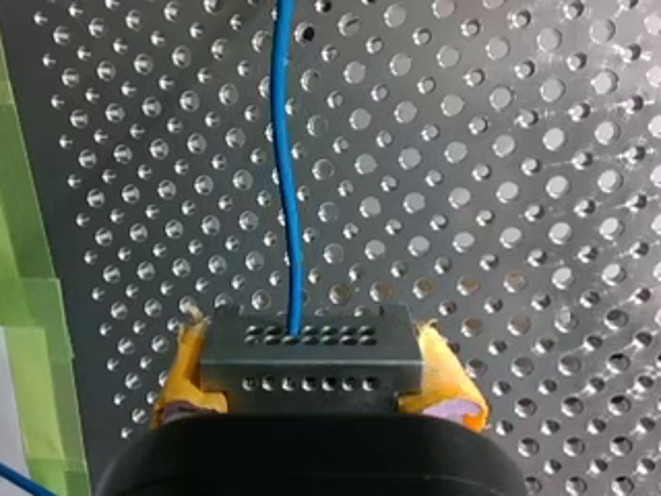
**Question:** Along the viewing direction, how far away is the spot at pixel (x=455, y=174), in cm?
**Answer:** about 27.9 cm

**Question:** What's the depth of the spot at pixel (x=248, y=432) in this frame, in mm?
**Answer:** about 82 mm

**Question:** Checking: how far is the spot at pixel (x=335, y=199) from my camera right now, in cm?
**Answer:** about 29.1 cm

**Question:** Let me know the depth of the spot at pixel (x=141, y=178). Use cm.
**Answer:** about 30.8 cm

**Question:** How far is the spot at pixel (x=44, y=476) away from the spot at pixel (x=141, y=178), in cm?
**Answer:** about 19.1 cm

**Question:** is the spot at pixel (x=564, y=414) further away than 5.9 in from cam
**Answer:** yes

